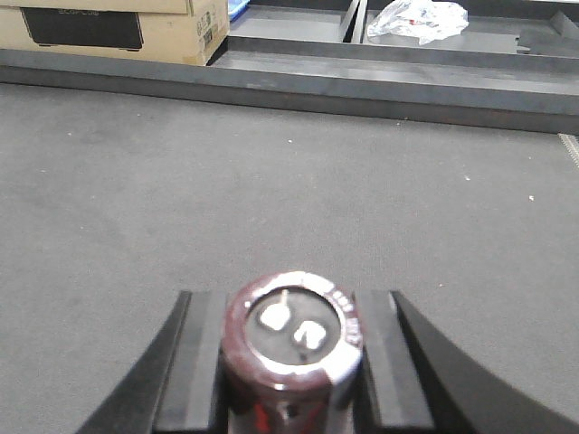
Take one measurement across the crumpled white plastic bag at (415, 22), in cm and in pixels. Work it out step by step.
True span ≈ 30.1 cm
Endpoints: (372, 22), (468, 22)
Span in pixels = 468 - 372 = 96 px
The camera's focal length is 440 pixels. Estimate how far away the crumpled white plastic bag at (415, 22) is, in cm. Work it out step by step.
Distance from the camera = focal length * true span / span in pixels = 440 * 30.1 / 96 = 138.0 cm
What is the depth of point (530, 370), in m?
0.47
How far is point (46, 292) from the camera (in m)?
0.54
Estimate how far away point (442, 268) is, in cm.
57.5
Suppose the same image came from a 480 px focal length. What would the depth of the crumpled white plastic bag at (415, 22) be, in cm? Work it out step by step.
Distance from the camera = focal length * true span / span in pixels = 480 * 30.1 / 96 = 150.5 cm
